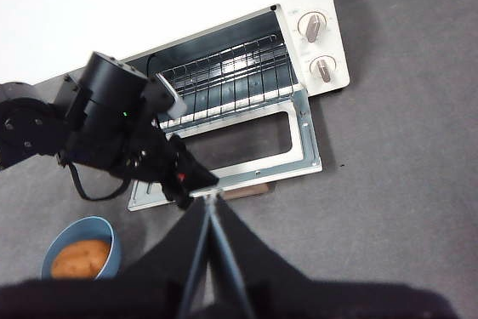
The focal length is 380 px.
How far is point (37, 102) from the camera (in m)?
0.34
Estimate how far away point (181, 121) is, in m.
0.66
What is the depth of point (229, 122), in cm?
62.8
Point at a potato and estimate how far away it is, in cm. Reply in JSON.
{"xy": [82, 259], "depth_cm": 52.6}
